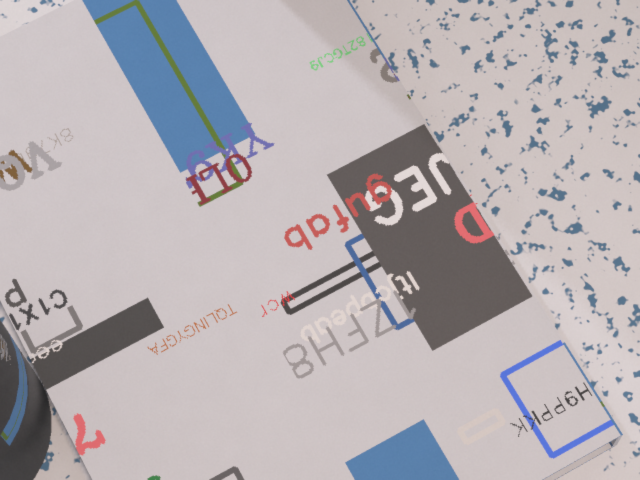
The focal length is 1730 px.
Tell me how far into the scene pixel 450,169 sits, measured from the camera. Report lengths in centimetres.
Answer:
56.1 centimeters
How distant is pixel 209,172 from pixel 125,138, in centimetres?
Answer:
3.0 centimeters
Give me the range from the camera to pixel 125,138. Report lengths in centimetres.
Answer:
56.7 centimeters
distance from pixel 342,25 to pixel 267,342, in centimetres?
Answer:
11.3 centimeters
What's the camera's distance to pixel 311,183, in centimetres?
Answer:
56.0 centimeters
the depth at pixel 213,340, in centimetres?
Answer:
54.3 centimeters
